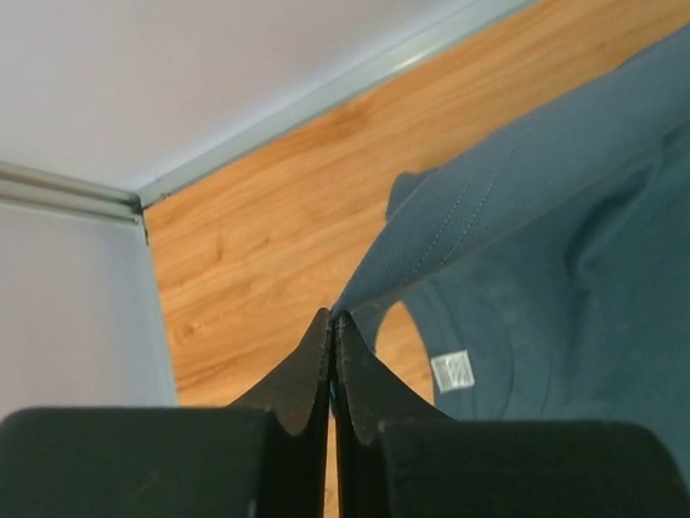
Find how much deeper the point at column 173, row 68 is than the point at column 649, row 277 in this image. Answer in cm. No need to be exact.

8

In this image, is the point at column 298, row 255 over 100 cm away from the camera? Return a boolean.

false

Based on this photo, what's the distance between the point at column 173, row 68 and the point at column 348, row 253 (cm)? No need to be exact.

21

